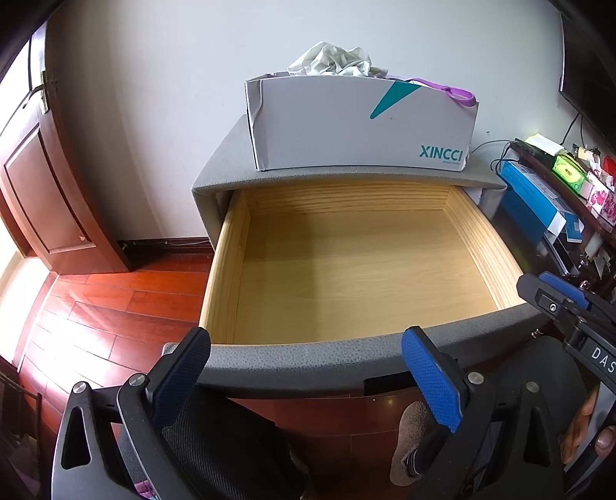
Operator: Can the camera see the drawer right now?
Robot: yes
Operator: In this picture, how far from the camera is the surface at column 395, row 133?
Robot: About 10 inches.
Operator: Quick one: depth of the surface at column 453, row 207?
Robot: I'd say 16 inches.
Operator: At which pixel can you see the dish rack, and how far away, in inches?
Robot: This image doesn't seem to have a dish rack in it.
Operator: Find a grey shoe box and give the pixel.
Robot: column 358, row 123
